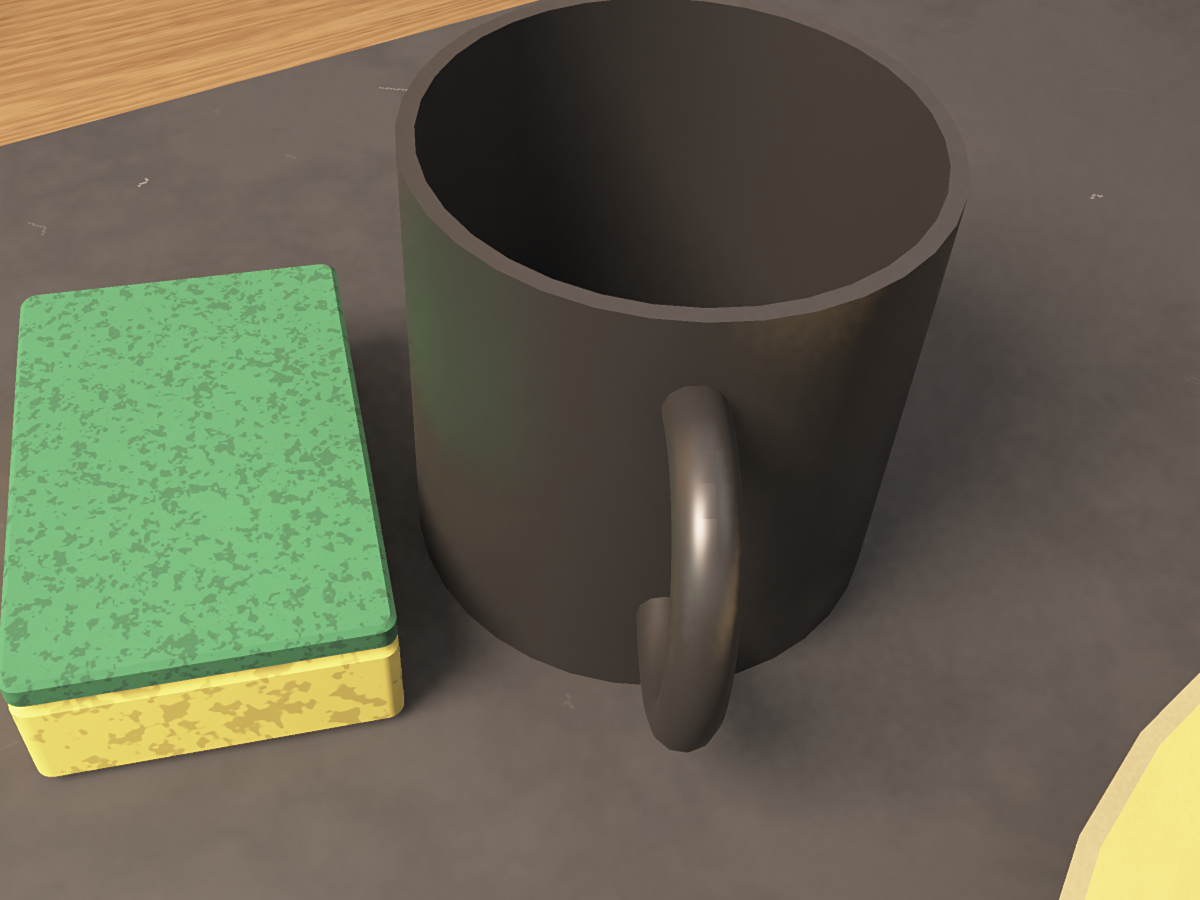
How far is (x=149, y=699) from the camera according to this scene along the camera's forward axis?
0.221m

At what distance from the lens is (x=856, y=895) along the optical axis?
22.5 centimetres

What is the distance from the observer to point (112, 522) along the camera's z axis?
0.234 m

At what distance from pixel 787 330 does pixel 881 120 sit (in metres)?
0.069

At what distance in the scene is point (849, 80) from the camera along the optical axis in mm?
243

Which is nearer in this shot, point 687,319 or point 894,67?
point 687,319

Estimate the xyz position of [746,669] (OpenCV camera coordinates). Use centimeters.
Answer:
(2.7, 4.1, 25.4)

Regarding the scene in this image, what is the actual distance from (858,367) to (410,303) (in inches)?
2.90

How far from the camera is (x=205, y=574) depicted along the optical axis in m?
0.228

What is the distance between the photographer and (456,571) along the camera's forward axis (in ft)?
0.836

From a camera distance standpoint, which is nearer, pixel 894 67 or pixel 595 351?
pixel 595 351

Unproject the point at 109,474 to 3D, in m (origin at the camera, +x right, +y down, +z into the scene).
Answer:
(-0.087, 0.004, 0.242)

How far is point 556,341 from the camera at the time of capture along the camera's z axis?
0.195 m

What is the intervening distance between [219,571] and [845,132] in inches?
5.32

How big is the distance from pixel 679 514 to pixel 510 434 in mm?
41

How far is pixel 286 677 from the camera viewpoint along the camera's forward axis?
0.225 m

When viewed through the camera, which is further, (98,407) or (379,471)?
(379,471)
